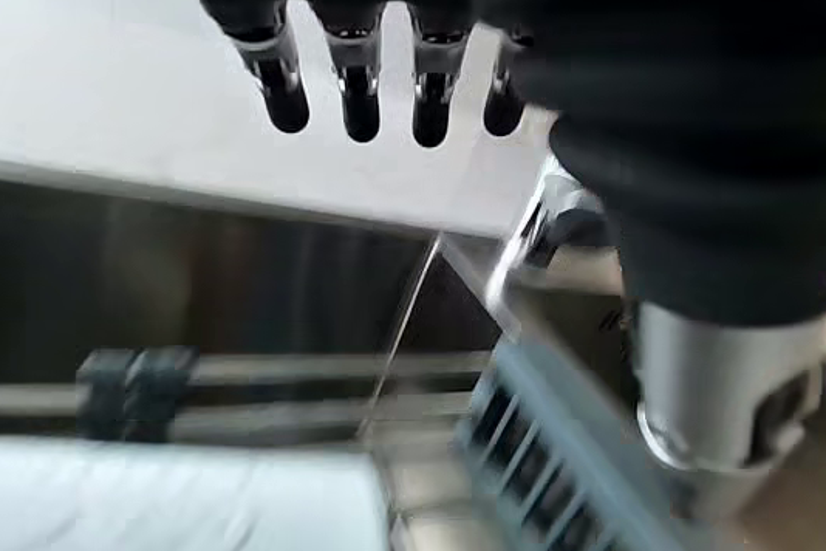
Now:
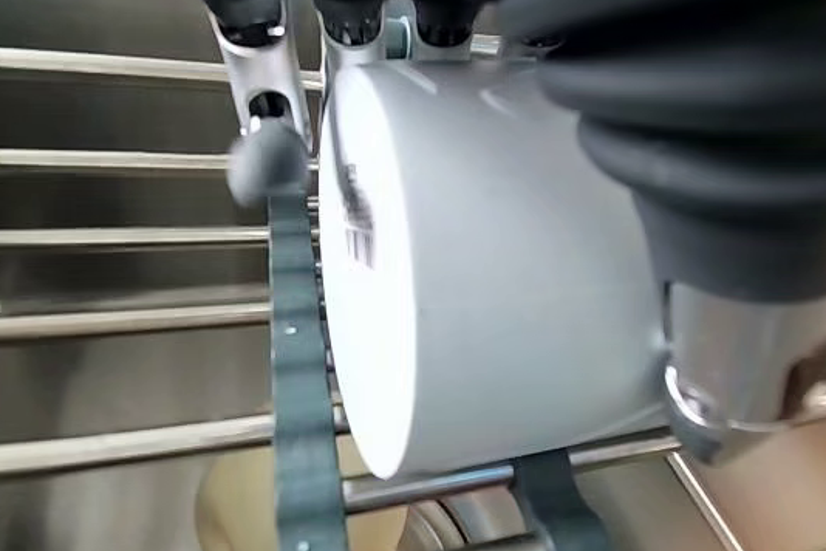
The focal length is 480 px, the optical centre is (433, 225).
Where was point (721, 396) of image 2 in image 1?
on the gripper
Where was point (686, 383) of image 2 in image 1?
on the gripper
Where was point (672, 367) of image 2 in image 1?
on the gripper
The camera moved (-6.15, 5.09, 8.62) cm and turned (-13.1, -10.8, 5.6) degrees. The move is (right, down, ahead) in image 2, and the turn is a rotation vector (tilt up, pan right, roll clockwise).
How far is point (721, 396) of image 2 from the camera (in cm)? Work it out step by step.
In image 1: it moves with the camera, so can't triangulate
Depth by eye: about 7.1 cm
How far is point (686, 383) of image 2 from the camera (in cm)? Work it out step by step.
In image 1: it moves with the camera, so can't triangulate
Depth by eye: about 7.4 cm
